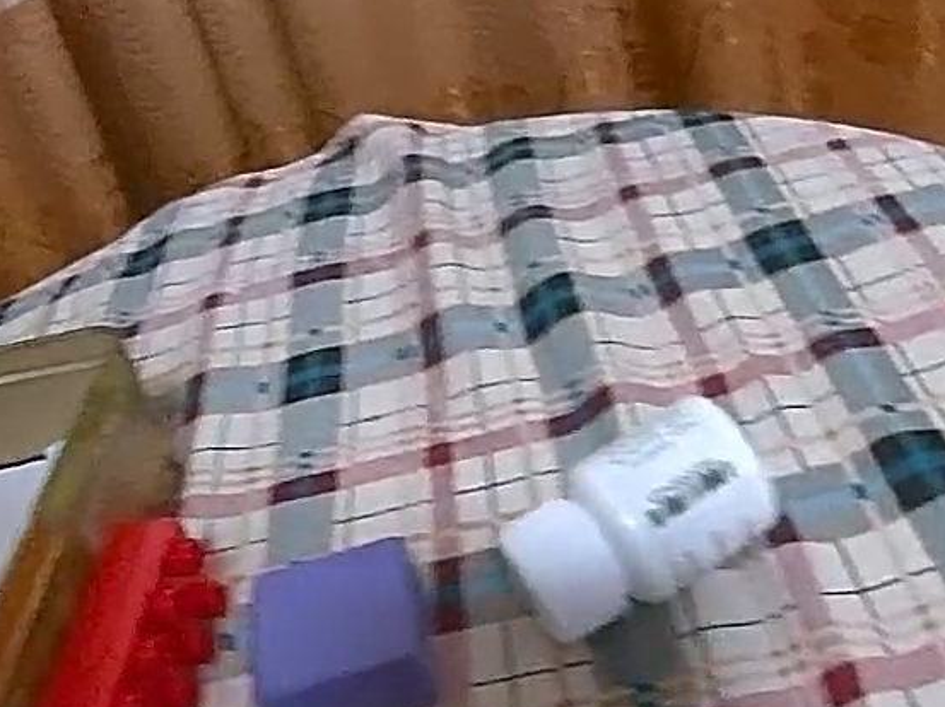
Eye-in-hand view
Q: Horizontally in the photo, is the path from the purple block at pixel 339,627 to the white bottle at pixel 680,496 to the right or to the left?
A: right
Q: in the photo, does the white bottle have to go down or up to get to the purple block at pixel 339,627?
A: down
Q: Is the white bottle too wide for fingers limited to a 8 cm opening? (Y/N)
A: N.
